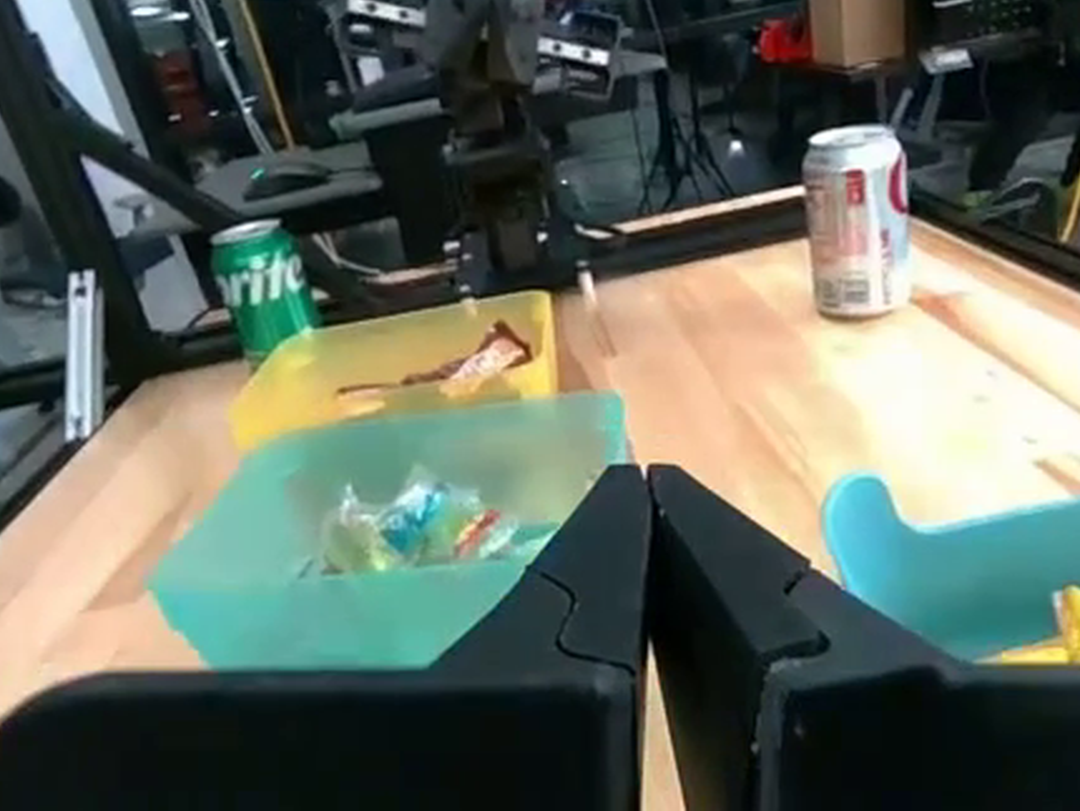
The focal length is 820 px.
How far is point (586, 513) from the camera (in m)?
0.087
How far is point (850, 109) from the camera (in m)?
2.587
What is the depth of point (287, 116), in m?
3.546
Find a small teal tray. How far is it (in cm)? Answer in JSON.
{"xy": [958, 581], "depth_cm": 28.4}
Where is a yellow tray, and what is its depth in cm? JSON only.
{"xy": [378, 350], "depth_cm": 55.1}
